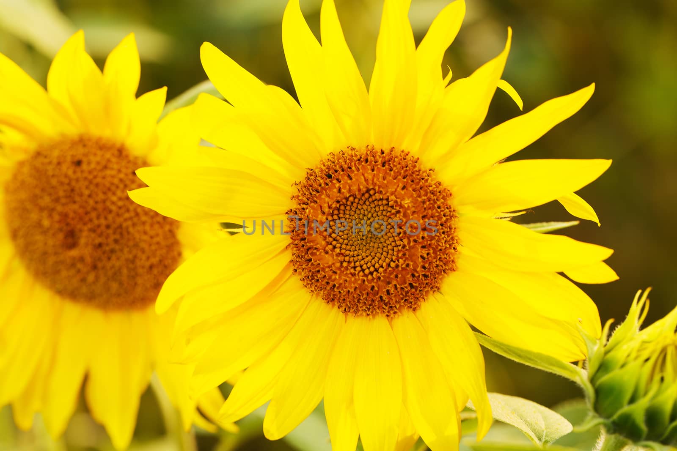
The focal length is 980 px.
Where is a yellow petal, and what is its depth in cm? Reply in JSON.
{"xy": [527, 182], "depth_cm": 43.4}
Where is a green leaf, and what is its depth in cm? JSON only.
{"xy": [537, 360], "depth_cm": 45.0}
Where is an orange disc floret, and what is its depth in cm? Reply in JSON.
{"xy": [372, 232], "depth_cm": 47.8}
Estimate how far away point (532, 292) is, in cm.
44.6
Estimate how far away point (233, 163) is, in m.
0.473
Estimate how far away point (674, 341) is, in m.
0.437
